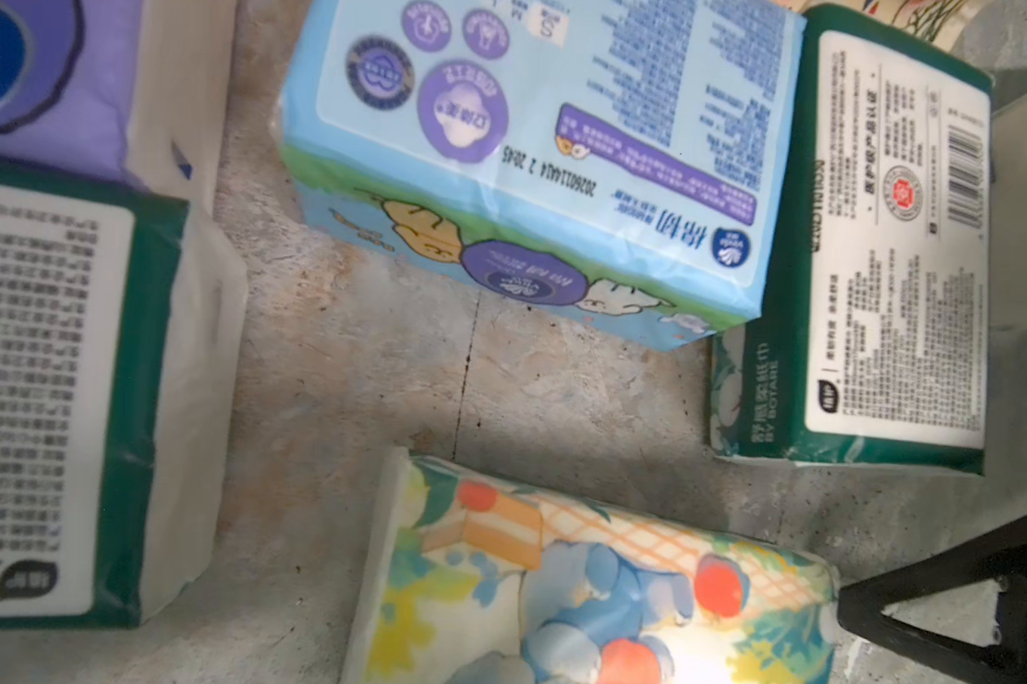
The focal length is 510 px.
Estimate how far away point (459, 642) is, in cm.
12.6
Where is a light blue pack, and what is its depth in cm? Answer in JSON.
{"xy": [532, 136], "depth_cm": 13.1}
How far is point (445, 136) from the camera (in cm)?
12.5
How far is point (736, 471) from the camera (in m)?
0.212
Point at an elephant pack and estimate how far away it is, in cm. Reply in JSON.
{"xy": [579, 663], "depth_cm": 13.3}
